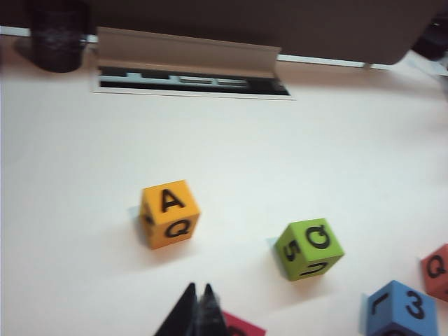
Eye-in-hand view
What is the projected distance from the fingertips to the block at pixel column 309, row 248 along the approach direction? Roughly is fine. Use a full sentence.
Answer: Only counting the approach direction, the block at pixel column 309, row 248 is forward of the fingertip plane by 8 inches.
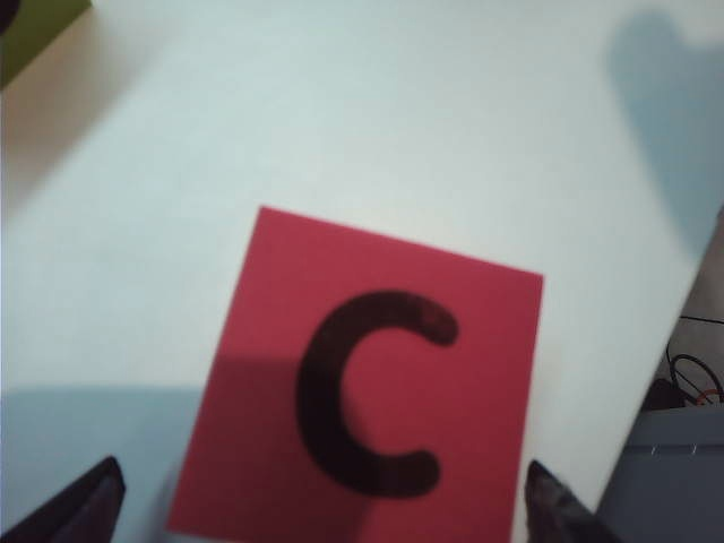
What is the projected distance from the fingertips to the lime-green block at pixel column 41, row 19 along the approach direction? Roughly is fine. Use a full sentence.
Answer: Only counting the approach direction, the lime-green block at pixel column 41, row 19 is forward of the fingertip plane by 3 inches.
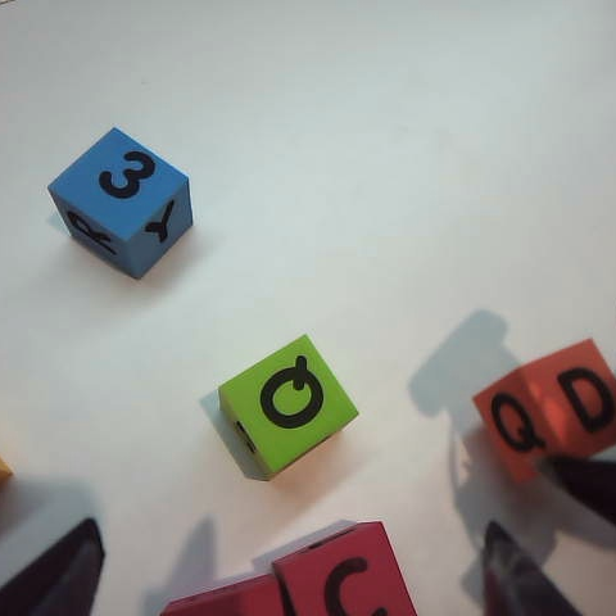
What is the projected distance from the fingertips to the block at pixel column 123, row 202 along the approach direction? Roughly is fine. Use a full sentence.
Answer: Only counting the approach direction, the block at pixel column 123, row 202 is forward of the fingertip plane by 9 inches.
